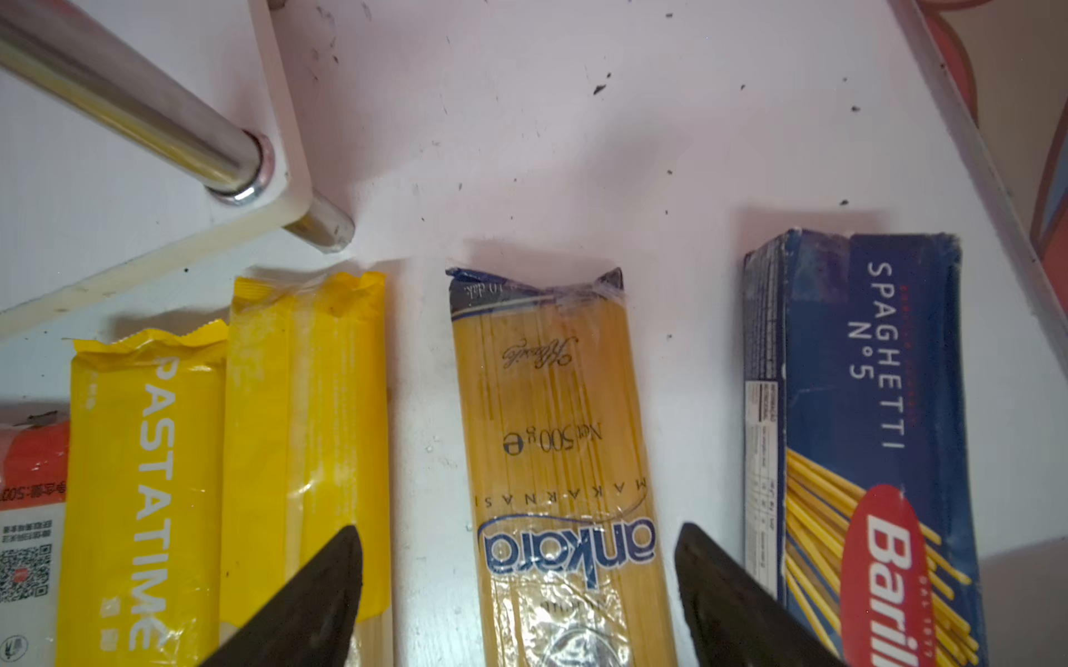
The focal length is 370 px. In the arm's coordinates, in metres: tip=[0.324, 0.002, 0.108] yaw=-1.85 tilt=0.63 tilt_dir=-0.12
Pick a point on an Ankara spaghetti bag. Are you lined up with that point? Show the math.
Ankara spaghetti bag: pixel (555, 415)
Spot straight below the gripper: (527, 476)
Offset right in the picture ≈ 0.013 m
Offset up in the picture ≈ 0.026 m
Picture right, in the arm's axes = (cos(yaw), sin(yaw)) = (cos(-1.85), sin(-1.85)) = (-0.276, -0.961)
Picture up, in the arm's axes = (-sin(yaw), cos(yaw)) = (0.961, -0.276)
Move = offset right * picture right + offset up * picture up = 0.013 * (-0.276, -0.961) + 0.026 * (0.961, -0.276) = (0.021, -0.020) m
New position = tip + move = (0.324, 0.002) + (0.021, -0.020) = (0.345, -0.018) m
Distance to move = sqrt(0.021^2 + (-0.020)^2) = 0.029 m
Lined up (within 0.02 m)? 0.029 >= 0.02, so no
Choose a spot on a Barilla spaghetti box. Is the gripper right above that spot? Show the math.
Barilla spaghetti box: pixel (879, 375)
Spot straight below the gripper: (527, 476)
Offset right in the picture ≈ 0.138 m
Offset up in the picture ≈ 0.042 m
Picture right, in the arm's axes = (cos(yaw), sin(yaw)) = (cos(-1.85), sin(-1.85)) = (-0.276, -0.961)
Picture up, in the arm's axes = (-sin(yaw), cos(yaw)) = (0.961, -0.276)
Move = offset right * picture right + offset up * picture up = 0.138 * (-0.276, -0.961) + 0.042 * (0.961, -0.276) = (0.002, -0.144) m
New position = tip + move = (0.324, 0.002) + (0.002, -0.144) = (0.326, -0.142) m
Distance to move = sqrt(0.002^2 + (-0.144)^2) = 0.144 m
Lined up (within 0.02 m)? 0.144 >= 0.02, so no
